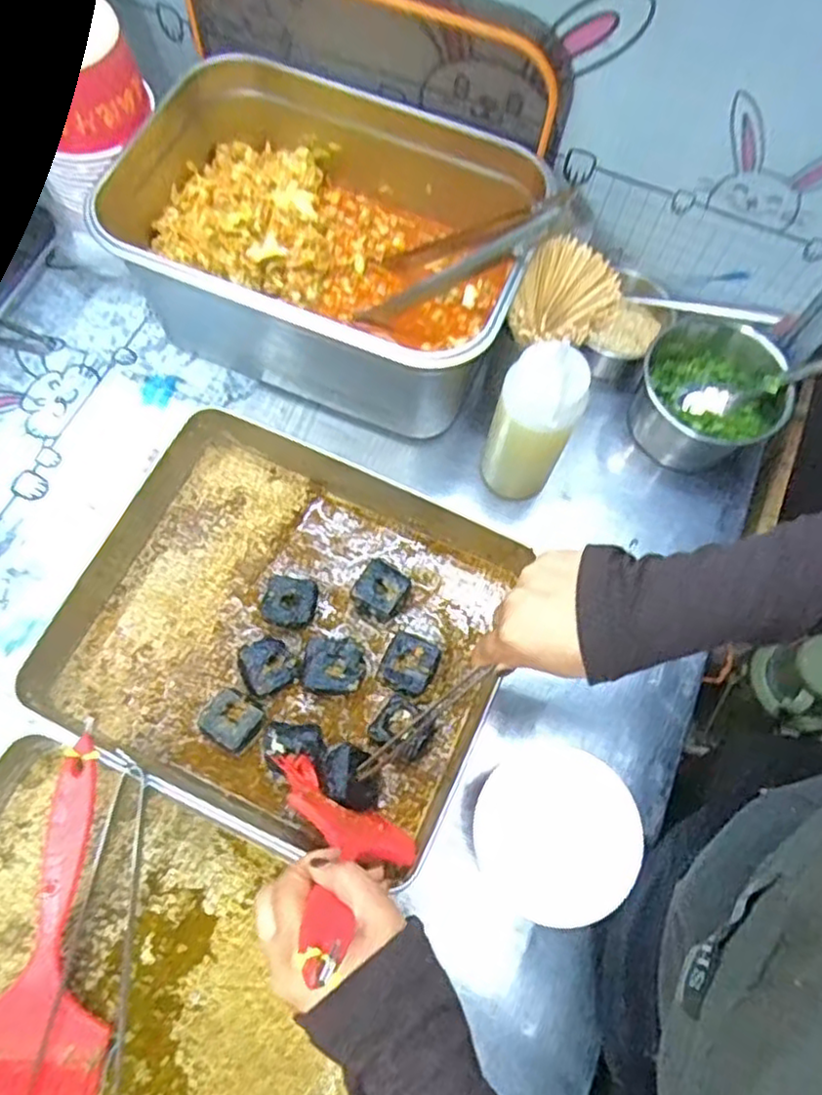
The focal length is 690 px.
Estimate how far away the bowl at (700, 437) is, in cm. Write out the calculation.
Endpoints: (633, 396), (795, 396)
Actual size ≈ 15.9 cm
Apparent size = 795 − 633 = 162 px
Depth = focal length × actual size ÷ apparent size = 690 × 15.9 ÷ 162 = 67.7 cm
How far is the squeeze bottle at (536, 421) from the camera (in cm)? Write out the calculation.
Endpoints: (569, 343), (493, 494)
Actual size ≈ 14.5 cm
Apparent size = √((569 − 493)² + (494 − 343)²) = 169 px
Depth = focal length × actual size ÷ apparent size = 690 × 14.5 ÷ 169 = 59.2 cm
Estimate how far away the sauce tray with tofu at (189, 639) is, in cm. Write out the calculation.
Endpoints: (97, 550), (480, 730)
Actual size ≈ 34.9 cm
Apparent size = √((480 − 97)² + (730 − 550)²) = 423 px
Depth = focal length × actual size ÷ apparent size = 690 × 34.9 ÷ 423 = 56.9 cm
